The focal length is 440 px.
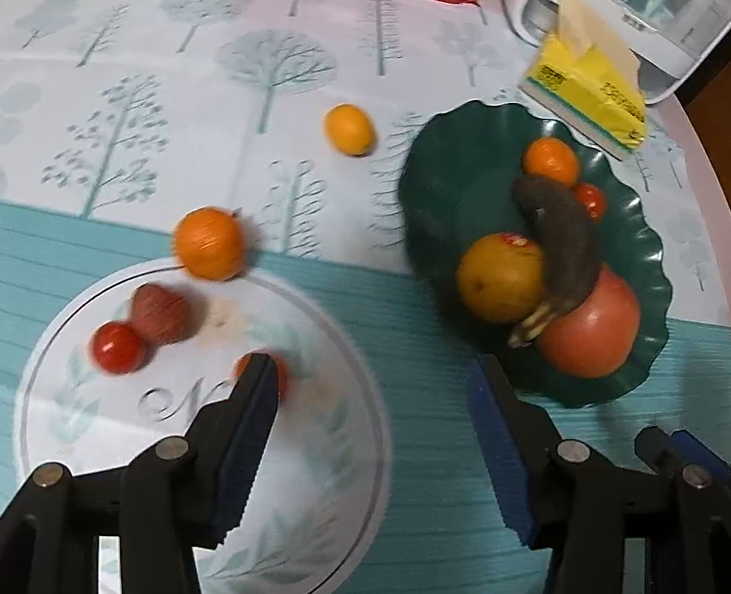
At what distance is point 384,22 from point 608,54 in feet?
0.763

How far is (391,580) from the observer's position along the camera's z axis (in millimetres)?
199

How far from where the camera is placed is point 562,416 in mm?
262

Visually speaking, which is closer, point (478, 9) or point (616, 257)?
point (616, 257)

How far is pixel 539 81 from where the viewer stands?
1.195 ft

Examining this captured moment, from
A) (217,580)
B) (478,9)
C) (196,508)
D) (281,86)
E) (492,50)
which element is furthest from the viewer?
(478,9)

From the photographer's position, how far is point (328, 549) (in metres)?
0.198

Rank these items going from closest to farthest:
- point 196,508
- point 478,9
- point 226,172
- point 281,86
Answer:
point 196,508, point 226,172, point 281,86, point 478,9

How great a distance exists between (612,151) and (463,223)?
0.229 m

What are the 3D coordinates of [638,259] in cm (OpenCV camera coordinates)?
(22.9, -2.7, 31.7)

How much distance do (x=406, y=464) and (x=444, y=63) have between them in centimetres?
34.3

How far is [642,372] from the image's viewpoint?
262 millimetres

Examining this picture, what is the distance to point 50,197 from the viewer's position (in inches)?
8.65

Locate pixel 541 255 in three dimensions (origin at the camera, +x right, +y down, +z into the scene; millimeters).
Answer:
(98, -22, 231)

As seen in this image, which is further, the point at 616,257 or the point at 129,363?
the point at 616,257

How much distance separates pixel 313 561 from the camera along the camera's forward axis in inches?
7.63

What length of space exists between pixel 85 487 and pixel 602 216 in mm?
384

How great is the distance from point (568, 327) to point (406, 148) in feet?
0.565

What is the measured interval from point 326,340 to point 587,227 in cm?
15.8

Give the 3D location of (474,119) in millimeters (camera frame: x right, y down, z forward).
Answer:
(84, -134, 309)

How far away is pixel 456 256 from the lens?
0.895ft

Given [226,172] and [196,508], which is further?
[226,172]

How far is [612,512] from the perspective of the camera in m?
0.060
